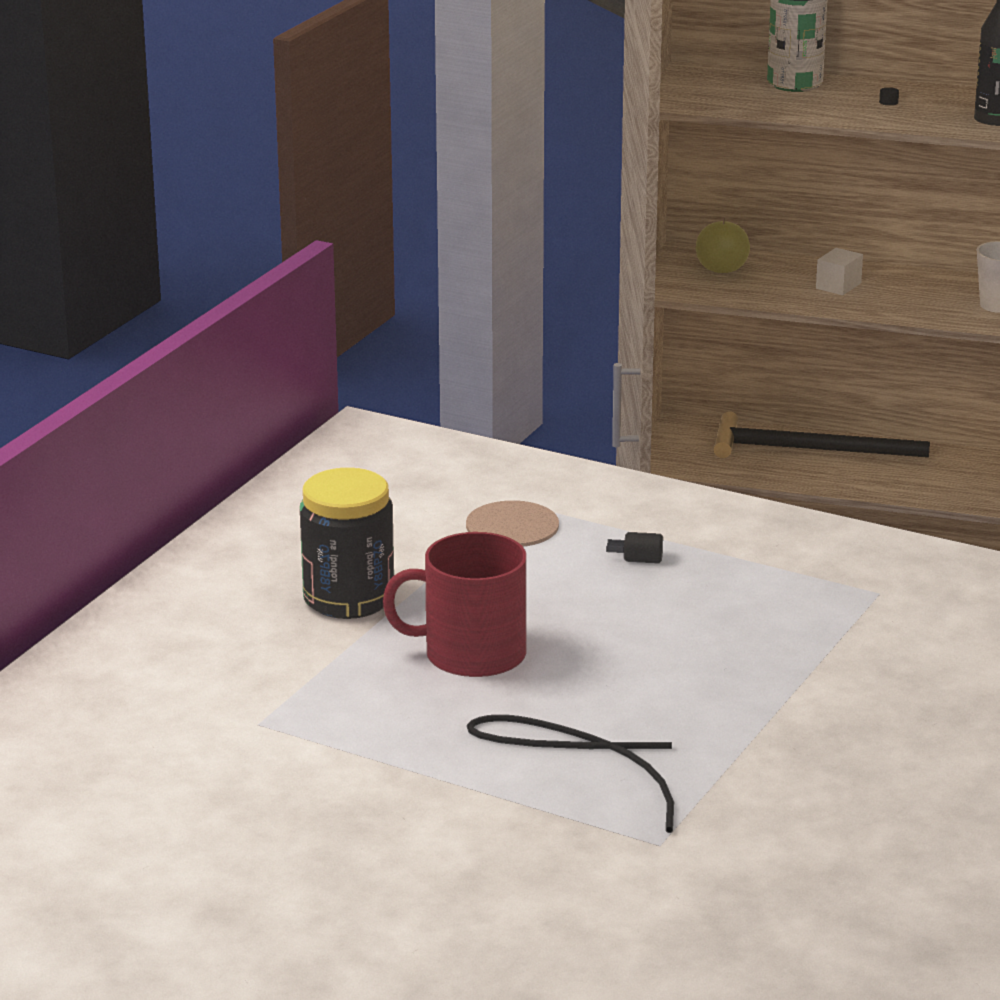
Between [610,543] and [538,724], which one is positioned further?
[610,543]

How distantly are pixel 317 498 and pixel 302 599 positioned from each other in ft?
0.393

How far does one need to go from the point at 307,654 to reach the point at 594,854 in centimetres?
39.0

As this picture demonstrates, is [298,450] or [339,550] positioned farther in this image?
[298,450]

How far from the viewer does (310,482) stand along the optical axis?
8.124ft

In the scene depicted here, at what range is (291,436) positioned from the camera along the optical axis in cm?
283.0

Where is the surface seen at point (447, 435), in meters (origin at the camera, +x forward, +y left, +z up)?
(2.825, 0.053, 0.065)

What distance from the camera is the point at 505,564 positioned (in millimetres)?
2436

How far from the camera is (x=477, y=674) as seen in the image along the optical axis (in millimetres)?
2400

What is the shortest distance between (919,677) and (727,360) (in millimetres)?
1931

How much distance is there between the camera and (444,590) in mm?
2372

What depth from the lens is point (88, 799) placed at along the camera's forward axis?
2233mm

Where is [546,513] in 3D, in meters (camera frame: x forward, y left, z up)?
(2.663, -0.044, -0.013)

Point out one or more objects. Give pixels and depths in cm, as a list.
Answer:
- charger (638, 547): 257.0 cm

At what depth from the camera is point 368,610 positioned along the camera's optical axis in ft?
8.158

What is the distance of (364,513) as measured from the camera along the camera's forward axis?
2445 mm

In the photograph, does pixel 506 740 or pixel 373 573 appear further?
pixel 373 573

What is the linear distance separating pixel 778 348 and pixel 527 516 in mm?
1673
